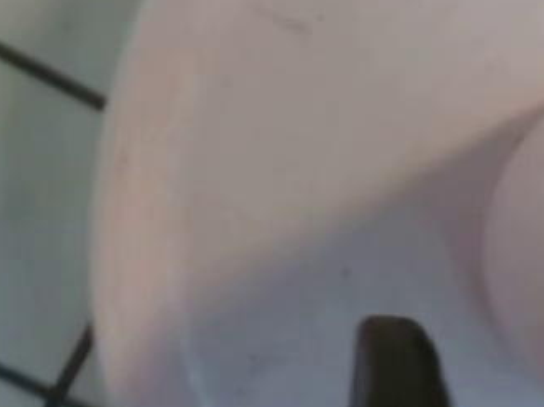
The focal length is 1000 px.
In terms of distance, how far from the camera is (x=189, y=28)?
17.7 centimetres

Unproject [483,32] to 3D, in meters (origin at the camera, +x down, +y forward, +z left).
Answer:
(-0.031, 0.184, -0.038)

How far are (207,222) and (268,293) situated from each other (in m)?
0.018

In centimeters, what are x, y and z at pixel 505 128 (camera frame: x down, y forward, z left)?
(-1.4, 18.9, -4.3)

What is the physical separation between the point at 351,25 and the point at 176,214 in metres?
0.047

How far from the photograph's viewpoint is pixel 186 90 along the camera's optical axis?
0.180 m

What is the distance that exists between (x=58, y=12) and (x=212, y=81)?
3.6 centimetres

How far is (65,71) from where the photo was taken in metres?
0.191

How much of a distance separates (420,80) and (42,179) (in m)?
0.075

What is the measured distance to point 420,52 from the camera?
18.3 centimetres

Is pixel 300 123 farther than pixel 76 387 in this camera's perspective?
No

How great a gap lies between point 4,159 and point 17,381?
0.044 metres

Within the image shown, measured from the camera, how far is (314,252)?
0.189 m

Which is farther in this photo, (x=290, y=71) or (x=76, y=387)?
(x=76, y=387)

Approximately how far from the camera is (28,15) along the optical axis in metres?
0.191

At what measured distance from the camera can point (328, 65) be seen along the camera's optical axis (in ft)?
0.596

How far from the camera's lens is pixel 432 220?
191mm

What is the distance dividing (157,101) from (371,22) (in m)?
0.041

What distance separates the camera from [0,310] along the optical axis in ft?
0.650

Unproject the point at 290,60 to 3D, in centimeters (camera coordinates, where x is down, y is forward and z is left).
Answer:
(-2.6, 18.1, -0.3)
